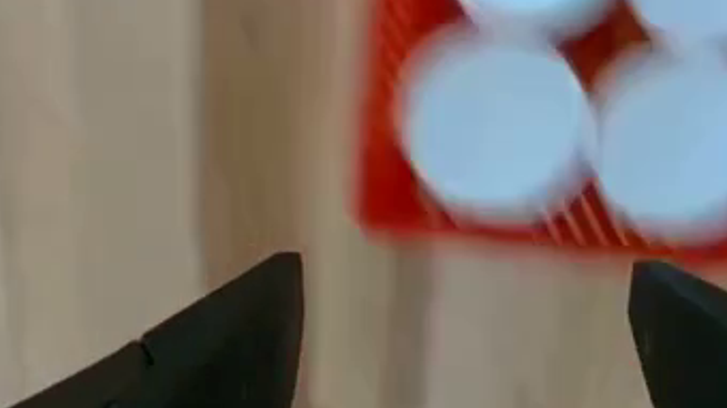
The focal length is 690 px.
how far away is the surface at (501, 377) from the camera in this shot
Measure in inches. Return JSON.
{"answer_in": 10.1}

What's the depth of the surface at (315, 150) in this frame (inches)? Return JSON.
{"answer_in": 9.4}

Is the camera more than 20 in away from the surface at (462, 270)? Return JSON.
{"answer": false}

